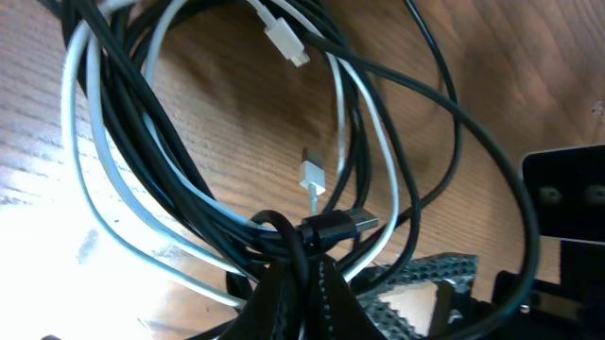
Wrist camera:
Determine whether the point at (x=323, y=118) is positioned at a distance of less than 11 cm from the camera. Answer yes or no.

no

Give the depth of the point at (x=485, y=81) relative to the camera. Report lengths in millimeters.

226 mm

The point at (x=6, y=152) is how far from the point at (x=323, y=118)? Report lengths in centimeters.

15.1 cm

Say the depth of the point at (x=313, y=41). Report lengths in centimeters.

15.0 cm

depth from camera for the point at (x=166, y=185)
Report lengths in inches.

4.0 in

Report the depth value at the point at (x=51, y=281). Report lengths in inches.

6.2 in

